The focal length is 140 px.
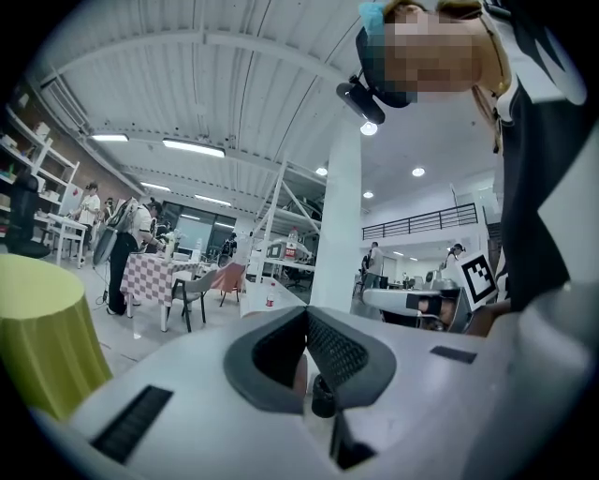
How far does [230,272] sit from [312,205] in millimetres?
1984

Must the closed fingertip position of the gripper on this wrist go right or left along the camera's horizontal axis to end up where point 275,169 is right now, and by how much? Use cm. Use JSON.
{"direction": "left", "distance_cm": 52.5}

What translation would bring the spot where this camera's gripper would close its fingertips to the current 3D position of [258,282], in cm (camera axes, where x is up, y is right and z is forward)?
(-28.4, -32.8, 89.1)

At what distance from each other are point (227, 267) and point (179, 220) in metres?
3.63

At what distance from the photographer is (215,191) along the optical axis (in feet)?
12.66

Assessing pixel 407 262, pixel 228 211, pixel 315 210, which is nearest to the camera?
pixel 315 210

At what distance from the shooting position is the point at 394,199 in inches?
263.91

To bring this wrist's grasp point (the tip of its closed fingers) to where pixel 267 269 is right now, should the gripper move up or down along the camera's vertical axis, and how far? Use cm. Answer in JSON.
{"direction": "down", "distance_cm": 115.9}

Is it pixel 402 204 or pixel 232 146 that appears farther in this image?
pixel 402 204

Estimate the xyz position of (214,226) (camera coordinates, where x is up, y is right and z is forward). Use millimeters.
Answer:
(374, -3009, 4441)

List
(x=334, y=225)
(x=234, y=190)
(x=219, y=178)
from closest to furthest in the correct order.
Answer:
1. (x=334, y=225)
2. (x=219, y=178)
3. (x=234, y=190)

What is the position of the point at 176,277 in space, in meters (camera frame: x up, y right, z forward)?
(-0.433, -1.332, 1.184)

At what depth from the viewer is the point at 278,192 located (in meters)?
1.14

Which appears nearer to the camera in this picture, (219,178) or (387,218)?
(219,178)

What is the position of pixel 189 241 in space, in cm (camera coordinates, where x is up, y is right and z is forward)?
(-14.8, -394.6, 421.6)

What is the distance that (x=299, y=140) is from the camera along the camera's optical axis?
201.5 centimetres

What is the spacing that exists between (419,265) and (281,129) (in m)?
9.52

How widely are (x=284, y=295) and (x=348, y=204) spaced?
1.27 metres

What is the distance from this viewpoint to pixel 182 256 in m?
1.62

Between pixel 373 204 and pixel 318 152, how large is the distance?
22.424 ft

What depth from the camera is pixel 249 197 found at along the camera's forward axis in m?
4.20

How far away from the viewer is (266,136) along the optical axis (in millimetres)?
1989

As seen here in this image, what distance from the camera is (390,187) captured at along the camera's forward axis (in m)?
5.92

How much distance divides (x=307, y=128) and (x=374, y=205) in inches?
290.27

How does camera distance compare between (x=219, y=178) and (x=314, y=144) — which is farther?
(x=219, y=178)

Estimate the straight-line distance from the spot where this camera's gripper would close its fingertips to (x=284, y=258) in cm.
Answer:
115.6

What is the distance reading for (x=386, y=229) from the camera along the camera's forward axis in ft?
22.47
